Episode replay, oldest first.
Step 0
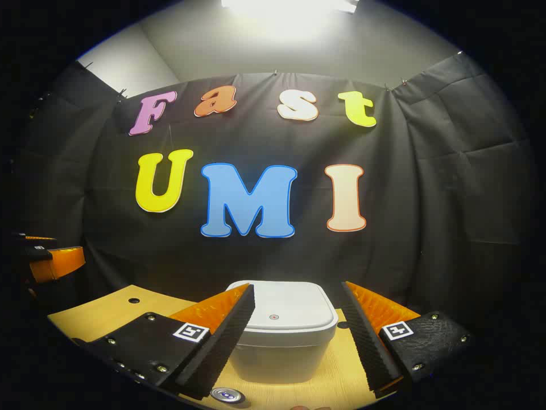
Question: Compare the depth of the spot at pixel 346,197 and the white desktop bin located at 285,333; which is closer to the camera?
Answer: the white desktop bin located at 285,333

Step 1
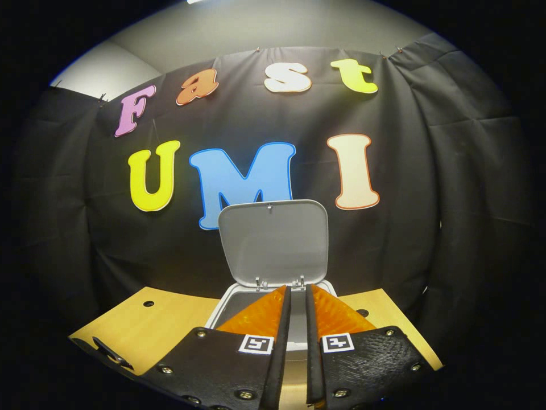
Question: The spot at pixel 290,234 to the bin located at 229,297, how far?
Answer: 182 millimeters

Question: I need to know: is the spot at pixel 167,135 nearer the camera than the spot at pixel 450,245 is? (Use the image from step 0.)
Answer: no

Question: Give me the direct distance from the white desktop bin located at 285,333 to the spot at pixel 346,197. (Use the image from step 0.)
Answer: 590 millimeters

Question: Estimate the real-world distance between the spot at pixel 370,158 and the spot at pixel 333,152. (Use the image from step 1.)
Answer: 138 millimeters

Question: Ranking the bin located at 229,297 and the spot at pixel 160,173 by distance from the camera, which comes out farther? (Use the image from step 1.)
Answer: the spot at pixel 160,173

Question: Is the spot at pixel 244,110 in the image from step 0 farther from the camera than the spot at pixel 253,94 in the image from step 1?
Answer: yes

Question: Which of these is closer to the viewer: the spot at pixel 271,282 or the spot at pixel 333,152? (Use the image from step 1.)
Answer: the spot at pixel 271,282

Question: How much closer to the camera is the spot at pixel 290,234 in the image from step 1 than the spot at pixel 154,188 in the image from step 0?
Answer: 361 millimeters

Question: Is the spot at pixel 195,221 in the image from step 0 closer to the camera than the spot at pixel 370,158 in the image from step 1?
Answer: no

